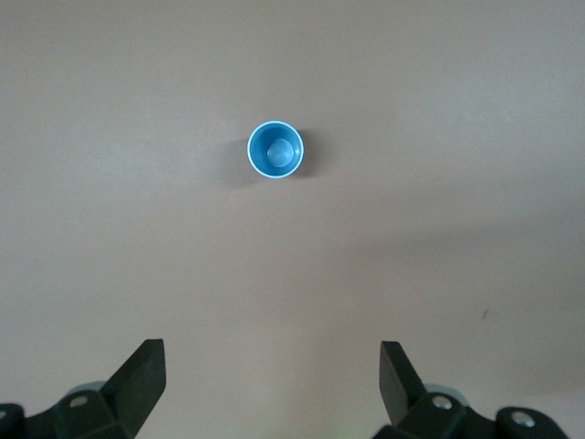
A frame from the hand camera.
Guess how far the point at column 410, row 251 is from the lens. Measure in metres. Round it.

~0.63 metres

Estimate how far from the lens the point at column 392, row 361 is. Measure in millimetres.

~131 millimetres

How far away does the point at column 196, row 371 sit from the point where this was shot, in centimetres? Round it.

~66 centimetres

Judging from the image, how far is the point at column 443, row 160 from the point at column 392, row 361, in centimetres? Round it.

~54 centimetres

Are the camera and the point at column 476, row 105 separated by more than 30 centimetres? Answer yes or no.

Yes

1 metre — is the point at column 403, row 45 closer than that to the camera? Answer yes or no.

Yes

